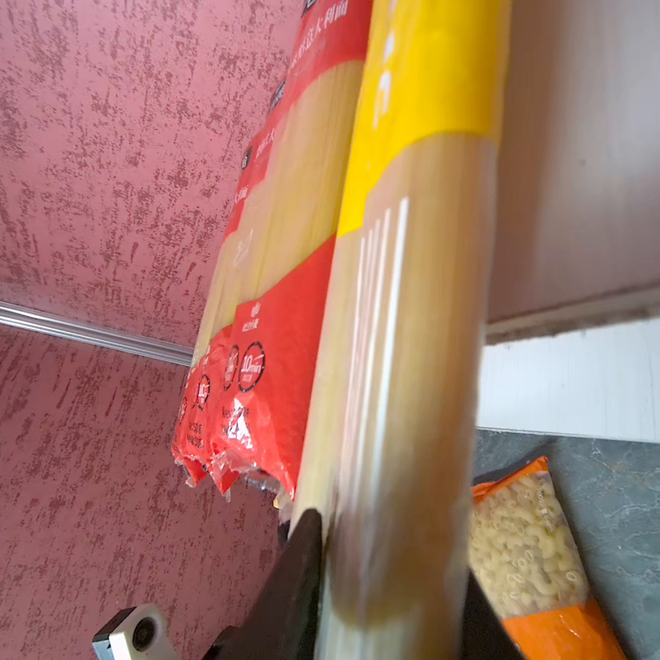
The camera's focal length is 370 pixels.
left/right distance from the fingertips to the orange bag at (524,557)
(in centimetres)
Right 16.3 centimetres

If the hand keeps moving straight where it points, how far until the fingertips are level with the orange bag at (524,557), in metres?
Approximately 0.171 metres

